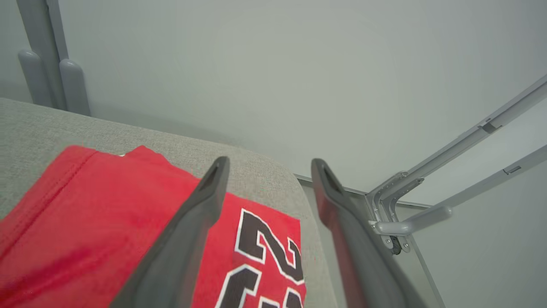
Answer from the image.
Operator: how far away is the bracket at column 389, row 206 from the garment at column 107, row 223
Robot: It comes to 91.1 cm.
Operator: How much more distant from the viewpoint is the spot at column 121, row 64 than the spot at column 189, row 246?
Robot: I'd say 34.4 cm.
Operator: For the log: distance between the spot at column 141, row 222 and the spot at column 121, row 64?
Robot: approx 40.9 cm
Operator: Of the bracket at column 389, row 206 and the garment at column 107, row 223, which is a longer way from the camera?
Robot: The bracket is farther.
Operator: Depth estimate for the spot at column 421, row 20, please.
Robot: 38.7 cm from the camera.
Operator: Which is at less depth: the spot at column 391, row 183 or the spot at column 141, row 222?
Robot: The spot at column 141, row 222 is nearer the lens.
Operator: am i right that the spot at column 86, row 167 is further from camera than the spot at column 356, row 17
Robot: no
Operator: Tell me the distance between the spot at column 421, row 20 and the spot at column 356, row 17.
Robot: Roughly 13.1 cm.
